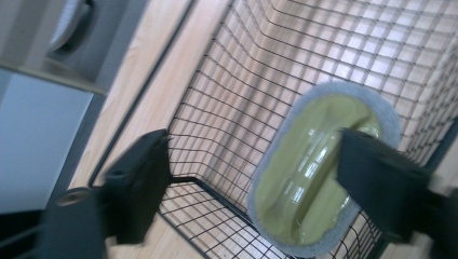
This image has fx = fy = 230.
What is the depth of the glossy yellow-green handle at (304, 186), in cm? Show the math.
Actual size ~ 11.1 cm
Opposite edges: (276, 239), (353, 99)
Apparent size = sqrt((353 - 276)**2 + (239 - 99)**2) = 160 px
Distance = focal length * actual size / apparent size = 230 * 11.1 / 160 = 16.0 cm
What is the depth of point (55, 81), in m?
1.078
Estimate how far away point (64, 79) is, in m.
1.116
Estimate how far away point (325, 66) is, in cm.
20.8
